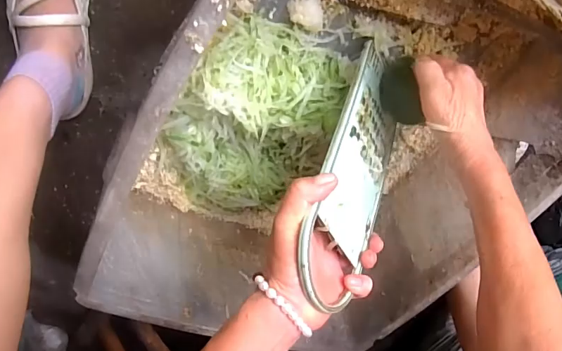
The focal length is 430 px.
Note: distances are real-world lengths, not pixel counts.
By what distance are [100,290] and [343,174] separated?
0.837ft

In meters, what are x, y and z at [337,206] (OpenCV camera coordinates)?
(0.044, 0.024, 0.335)

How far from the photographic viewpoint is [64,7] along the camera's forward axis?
31.5 cm

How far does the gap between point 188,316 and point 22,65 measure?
0.957 feet

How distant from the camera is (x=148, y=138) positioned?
26.9 centimetres

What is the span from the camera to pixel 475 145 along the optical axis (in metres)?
0.321

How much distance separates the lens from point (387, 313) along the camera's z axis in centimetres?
49.5

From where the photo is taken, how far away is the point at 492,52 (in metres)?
0.457

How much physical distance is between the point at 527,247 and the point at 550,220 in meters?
0.517

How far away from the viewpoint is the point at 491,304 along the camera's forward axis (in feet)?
0.944

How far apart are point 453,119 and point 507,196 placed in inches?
2.98

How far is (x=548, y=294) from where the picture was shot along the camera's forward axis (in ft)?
0.864

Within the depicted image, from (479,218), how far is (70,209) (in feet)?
1.602

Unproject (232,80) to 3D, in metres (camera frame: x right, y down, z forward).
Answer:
(-0.047, -0.091, 0.404)

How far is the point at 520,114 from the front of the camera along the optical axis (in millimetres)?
418

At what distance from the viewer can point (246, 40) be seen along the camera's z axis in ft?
1.269

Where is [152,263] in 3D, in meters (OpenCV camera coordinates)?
(-0.140, 0.093, 0.447)

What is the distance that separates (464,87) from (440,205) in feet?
0.602
